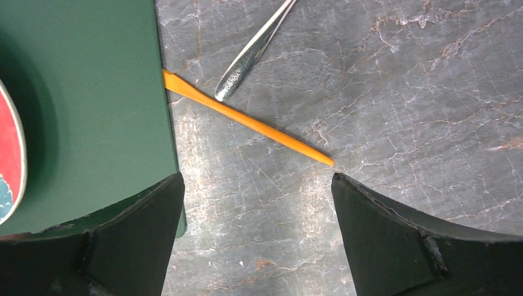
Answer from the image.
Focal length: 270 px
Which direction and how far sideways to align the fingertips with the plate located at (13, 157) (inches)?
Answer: 8.8 in left
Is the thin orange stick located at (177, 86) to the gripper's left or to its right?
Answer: left
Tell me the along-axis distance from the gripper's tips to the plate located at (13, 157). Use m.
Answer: 0.066 m
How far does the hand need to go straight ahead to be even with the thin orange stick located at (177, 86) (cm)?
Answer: 10.2 cm
